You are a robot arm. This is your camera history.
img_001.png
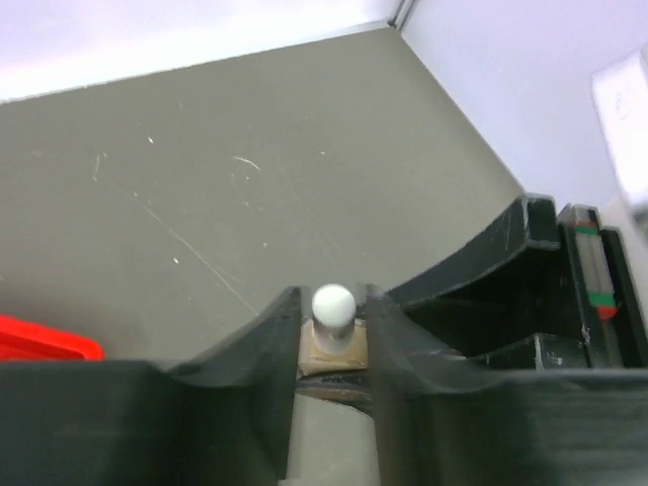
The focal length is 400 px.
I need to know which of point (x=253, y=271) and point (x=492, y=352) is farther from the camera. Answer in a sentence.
Between point (x=253, y=271) and point (x=492, y=352), the greater distance from the camera belongs to point (x=253, y=271).

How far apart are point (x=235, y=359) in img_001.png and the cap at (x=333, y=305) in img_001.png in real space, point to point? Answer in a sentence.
The cap at (x=333, y=305) in img_001.png lies at a distance from point (x=235, y=359) in img_001.png of about 2.3 inches.

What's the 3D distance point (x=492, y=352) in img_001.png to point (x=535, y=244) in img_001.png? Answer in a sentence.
Point (x=492, y=352) in img_001.png and point (x=535, y=244) in img_001.png sit about 1.4 inches from each other.

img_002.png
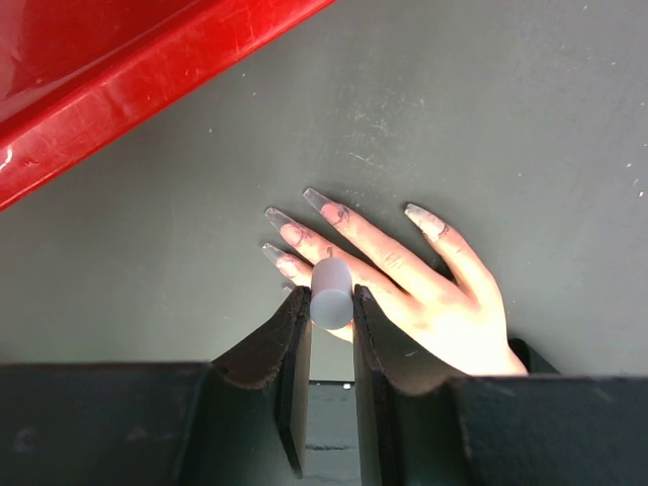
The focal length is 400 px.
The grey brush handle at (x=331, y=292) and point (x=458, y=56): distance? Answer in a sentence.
In the real scene, the grey brush handle at (x=331, y=292) and point (x=458, y=56) are separated by 5.5 inches, point to point.

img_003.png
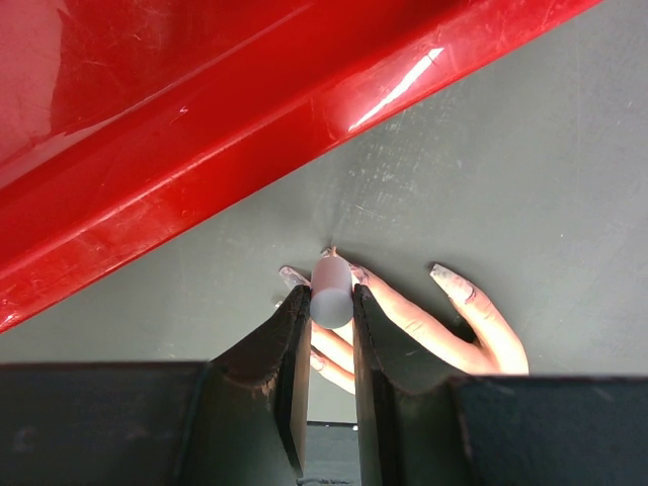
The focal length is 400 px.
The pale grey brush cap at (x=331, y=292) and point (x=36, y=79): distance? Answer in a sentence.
The estimated distance from point (x=36, y=79) to the pale grey brush cap at (x=331, y=292) is 4.8 inches.

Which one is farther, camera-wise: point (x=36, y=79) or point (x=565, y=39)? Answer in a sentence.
Of point (x=36, y=79) and point (x=565, y=39), the more remote from the camera is point (x=565, y=39).

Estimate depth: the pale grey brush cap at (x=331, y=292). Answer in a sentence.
The camera depth at the pale grey brush cap at (x=331, y=292) is 5.2 inches.

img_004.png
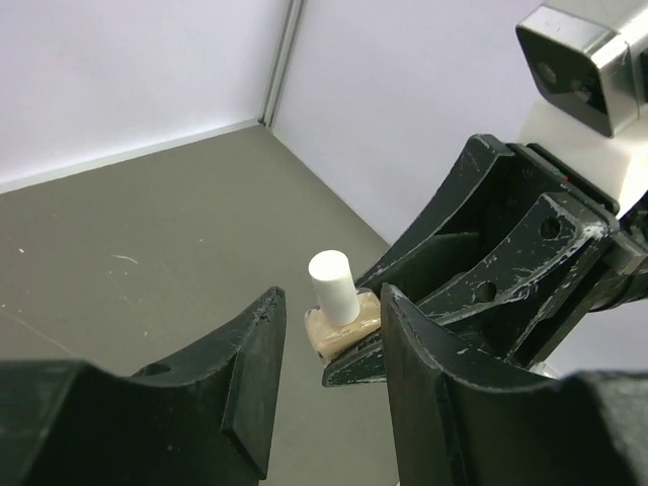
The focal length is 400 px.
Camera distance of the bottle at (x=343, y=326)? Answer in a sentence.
The bottle at (x=343, y=326) sits 6.7 inches from the camera.

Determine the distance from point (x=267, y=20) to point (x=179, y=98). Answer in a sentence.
A straight line from point (x=267, y=20) to point (x=179, y=98) would be 9.2 inches long.

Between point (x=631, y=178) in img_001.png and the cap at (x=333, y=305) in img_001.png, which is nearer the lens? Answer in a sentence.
The cap at (x=333, y=305) in img_001.png and point (x=631, y=178) in img_001.png differ in depth, and the closer of them is point (x=631, y=178) in img_001.png.

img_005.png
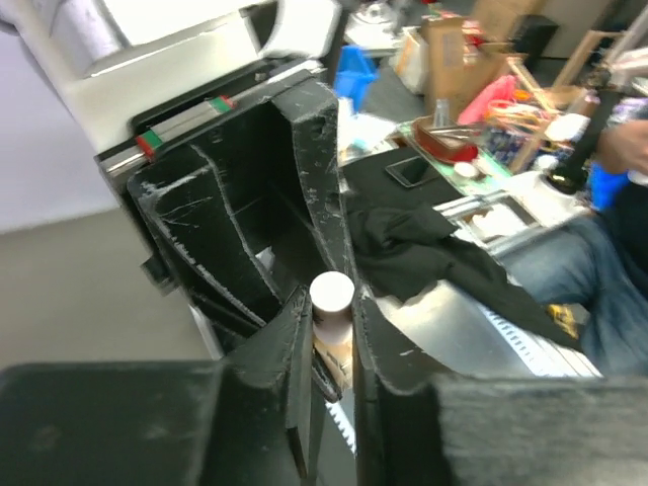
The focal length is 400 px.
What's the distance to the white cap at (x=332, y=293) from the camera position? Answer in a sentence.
The distance from the camera to the white cap at (x=332, y=293) is 5.1 inches.

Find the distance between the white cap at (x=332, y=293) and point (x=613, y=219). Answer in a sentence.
The vector from the white cap at (x=332, y=293) to point (x=613, y=219) has a length of 42.2 inches.

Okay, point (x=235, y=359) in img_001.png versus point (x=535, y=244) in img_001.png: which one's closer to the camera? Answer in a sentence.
Measured from the camera, the closer of point (x=235, y=359) in img_001.png and point (x=535, y=244) in img_001.png is point (x=235, y=359) in img_001.png.

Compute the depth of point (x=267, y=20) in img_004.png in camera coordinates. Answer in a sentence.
The camera is separated from point (x=267, y=20) in img_004.png by 30.9 inches.

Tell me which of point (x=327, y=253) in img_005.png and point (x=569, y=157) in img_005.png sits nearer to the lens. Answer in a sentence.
Of the two, point (x=327, y=253) in img_005.png and point (x=569, y=157) in img_005.png, the one nearest the camera is point (x=327, y=253) in img_005.png.

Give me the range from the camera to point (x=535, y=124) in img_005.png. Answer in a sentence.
The range from the camera to point (x=535, y=124) in img_005.png is 85.6 inches.

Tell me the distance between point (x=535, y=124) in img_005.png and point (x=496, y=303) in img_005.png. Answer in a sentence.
The vector from point (x=535, y=124) in img_005.png to point (x=496, y=303) in img_005.png has a length of 72.2 inches.

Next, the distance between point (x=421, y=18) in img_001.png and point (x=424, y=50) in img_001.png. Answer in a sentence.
The distance separating point (x=421, y=18) in img_001.png and point (x=424, y=50) in img_001.png is roughly 2.5 inches.

